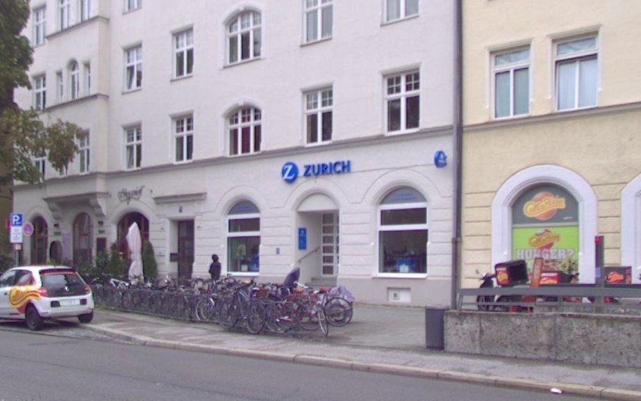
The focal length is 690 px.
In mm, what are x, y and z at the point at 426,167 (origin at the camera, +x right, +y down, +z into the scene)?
(3213, -976, 21545)

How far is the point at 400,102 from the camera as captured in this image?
22.5 m

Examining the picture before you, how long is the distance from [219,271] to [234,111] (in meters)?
6.78

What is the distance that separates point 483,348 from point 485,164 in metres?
10.0

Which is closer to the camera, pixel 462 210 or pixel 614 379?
pixel 614 379

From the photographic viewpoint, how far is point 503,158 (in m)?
20.1

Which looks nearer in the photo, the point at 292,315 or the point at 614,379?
the point at 614,379

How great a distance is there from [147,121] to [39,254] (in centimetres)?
1068

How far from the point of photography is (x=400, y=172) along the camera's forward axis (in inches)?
869

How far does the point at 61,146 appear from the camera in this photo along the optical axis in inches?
1016

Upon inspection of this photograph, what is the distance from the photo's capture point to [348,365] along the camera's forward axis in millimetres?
10780

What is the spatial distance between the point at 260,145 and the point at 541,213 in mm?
10993

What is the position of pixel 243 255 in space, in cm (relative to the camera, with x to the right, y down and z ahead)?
(-299, 206, 2656)

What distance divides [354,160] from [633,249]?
29.0 ft

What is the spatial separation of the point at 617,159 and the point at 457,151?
4368mm

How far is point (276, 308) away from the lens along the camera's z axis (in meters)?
14.7

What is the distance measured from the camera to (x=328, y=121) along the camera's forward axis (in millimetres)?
28331

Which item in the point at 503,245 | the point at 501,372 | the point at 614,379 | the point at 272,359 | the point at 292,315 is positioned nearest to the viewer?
the point at 614,379

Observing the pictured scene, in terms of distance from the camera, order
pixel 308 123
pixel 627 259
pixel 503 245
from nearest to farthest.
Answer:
1. pixel 627 259
2. pixel 503 245
3. pixel 308 123

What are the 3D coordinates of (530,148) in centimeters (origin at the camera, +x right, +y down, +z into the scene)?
(574, -137, 1964)

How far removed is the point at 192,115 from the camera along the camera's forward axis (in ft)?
92.2

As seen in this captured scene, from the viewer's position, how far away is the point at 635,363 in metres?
9.95

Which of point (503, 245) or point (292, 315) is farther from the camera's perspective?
point (503, 245)
